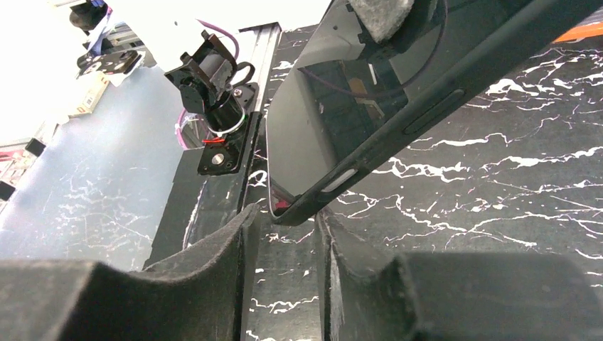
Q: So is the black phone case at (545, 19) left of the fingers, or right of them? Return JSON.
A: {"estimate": "right"}
